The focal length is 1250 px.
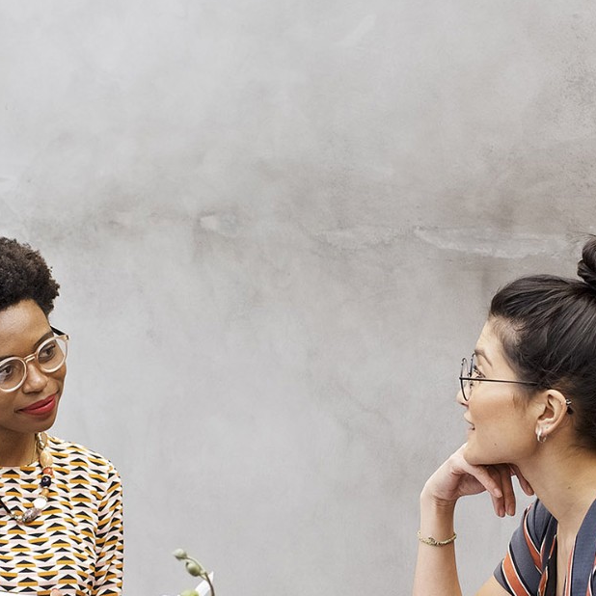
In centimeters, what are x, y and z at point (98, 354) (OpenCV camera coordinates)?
(-59, 17, 367)

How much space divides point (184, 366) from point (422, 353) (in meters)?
0.72

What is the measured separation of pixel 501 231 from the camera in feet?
10.4

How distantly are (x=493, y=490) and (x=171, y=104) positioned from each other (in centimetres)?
188

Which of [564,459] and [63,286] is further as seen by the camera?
[63,286]

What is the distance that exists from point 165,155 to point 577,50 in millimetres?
1167

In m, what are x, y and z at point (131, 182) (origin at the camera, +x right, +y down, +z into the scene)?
(-0.48, -0.33, 3.60)

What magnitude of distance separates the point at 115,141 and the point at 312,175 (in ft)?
2.07

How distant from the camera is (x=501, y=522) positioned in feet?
10.5

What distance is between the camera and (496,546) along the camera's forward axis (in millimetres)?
3203

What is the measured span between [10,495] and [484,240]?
1.46 meters

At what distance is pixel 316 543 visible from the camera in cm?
340

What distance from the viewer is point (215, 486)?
3522 millimetres

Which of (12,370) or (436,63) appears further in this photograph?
(436,63)

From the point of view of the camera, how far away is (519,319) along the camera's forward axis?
185cm

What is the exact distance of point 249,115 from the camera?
342 centimetres

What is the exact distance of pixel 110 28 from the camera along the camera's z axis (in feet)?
11.8

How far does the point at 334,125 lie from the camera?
332 centimetres

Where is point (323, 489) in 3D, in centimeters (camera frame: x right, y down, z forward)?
(7, 52, 339)

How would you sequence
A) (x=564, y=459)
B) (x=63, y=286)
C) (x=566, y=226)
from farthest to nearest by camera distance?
1. (x=63, y=286)
2. (x=566, y=226)
3. (x=564, y=459)

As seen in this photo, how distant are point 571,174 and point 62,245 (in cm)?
151

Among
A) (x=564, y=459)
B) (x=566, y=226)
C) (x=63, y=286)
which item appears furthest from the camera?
(x=63, y=286)

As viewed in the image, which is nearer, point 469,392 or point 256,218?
point 469,392
